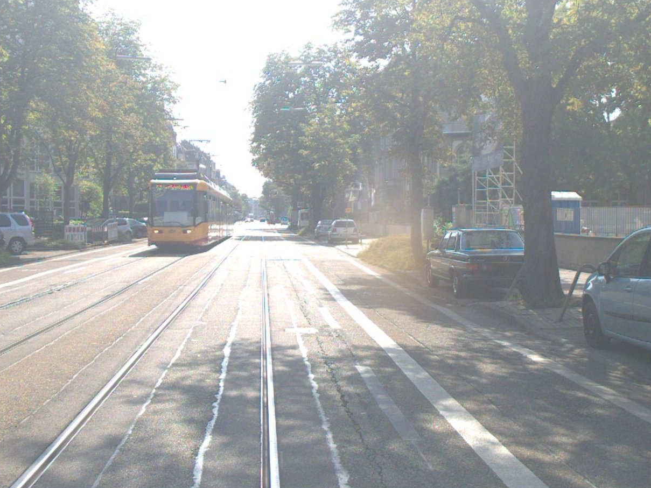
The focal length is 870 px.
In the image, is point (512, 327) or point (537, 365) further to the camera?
point (512, 327)

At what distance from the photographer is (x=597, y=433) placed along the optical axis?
6534 millimetres

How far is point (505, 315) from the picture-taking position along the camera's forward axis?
14.8 meters

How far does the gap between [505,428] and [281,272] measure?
16.9 m

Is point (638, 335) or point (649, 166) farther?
point (649, 166)

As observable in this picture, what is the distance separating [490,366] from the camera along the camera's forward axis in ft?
30.5

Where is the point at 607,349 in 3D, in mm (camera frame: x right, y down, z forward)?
(3466, 1244, 10879)

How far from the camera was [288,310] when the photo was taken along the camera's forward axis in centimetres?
1403

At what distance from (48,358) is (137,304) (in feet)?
18.5

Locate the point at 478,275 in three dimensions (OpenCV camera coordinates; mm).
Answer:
(3101, 600, 17786)

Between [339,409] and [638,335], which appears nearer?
[339,409]

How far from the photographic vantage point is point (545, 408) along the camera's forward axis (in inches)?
288

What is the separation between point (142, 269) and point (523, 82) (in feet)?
41.1

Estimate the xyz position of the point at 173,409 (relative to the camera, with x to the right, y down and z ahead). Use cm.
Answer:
(-119, 123, 676)

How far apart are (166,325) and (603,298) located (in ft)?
19.1

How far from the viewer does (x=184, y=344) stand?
10.2 meters

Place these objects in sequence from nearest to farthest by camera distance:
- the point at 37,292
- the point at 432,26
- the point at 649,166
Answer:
1. the point at 37,292
2. the point at 432,26
3. the point at 649,166

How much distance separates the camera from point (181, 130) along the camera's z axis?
65306 mm

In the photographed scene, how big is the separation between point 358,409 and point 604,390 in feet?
8.80

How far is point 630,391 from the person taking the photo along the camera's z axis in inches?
330

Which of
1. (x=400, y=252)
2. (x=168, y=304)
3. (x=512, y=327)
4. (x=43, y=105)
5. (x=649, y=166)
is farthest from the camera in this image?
(x=649, y=166)

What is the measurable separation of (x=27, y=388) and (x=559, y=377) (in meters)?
5.13

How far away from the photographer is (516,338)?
1187 centimetres
